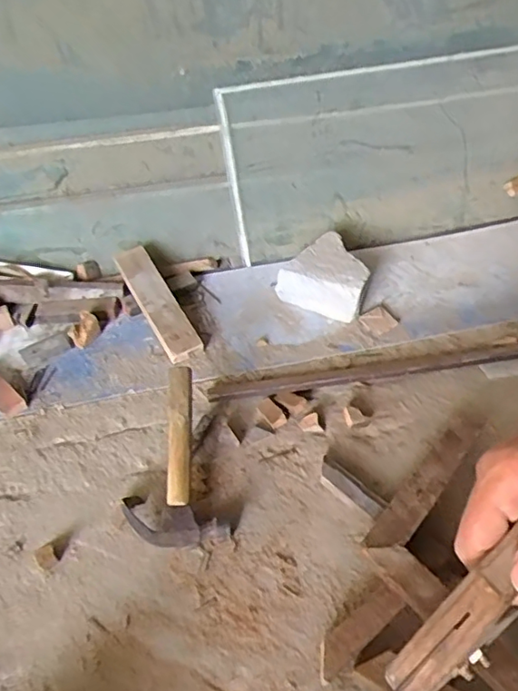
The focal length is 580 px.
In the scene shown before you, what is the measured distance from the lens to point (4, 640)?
0.619 metres

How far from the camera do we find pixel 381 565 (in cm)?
63.0

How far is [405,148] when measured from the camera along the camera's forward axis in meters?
1.039

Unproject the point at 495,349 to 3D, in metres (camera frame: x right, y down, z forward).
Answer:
(0.360, 0.006, 0.885)

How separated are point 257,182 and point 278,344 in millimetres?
289

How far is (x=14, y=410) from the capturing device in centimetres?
79.7

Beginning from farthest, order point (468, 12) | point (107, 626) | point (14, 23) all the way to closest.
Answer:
point (468, 12), point (14, 23), point (107, 626)

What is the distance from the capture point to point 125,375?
2.770 ft

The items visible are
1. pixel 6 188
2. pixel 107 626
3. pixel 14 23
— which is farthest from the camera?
pixel 6 188

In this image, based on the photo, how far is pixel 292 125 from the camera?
981 mm

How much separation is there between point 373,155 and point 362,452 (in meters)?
0.544

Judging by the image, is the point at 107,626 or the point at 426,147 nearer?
the point at 107,626

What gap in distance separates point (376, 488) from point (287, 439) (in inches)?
5.21

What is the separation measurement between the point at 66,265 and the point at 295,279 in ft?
1.223

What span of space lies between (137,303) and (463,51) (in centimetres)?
71.8

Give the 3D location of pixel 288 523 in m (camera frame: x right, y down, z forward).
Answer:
(0.037, 0.217, 0.711)

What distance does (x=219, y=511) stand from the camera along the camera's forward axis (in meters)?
0.710

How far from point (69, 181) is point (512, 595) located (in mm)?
860

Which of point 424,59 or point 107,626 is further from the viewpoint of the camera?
point 424,59

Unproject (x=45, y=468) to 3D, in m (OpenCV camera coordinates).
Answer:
(-0.275, 0.159, 0.752)

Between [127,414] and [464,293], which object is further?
[464,293]

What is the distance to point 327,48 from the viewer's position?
98.6cm

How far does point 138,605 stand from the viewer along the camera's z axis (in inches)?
25.30
